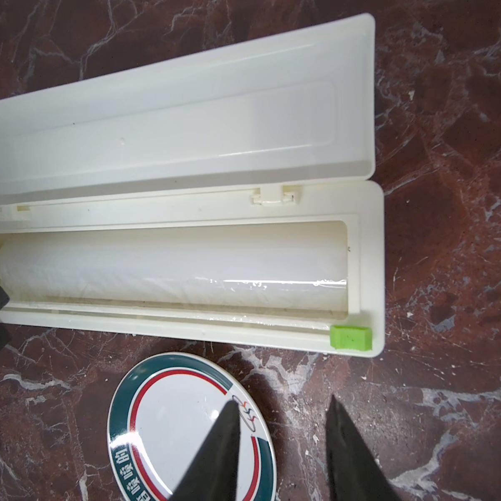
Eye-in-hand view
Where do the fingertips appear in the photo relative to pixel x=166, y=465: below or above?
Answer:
In the photo, the fingertips are above pixel x=166, y=465.
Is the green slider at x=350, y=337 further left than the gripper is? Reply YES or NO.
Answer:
NO
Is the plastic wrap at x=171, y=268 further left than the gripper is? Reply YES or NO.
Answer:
YES
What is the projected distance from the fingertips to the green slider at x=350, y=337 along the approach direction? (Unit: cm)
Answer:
5.4 cm in the pointing direction.
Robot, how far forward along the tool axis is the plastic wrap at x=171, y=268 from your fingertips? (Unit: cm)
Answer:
Approximately 10.8 cm.
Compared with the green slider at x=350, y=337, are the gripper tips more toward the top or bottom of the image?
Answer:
The gripper tips are closer to the bottom edge than the green slider at x=350, y=337.
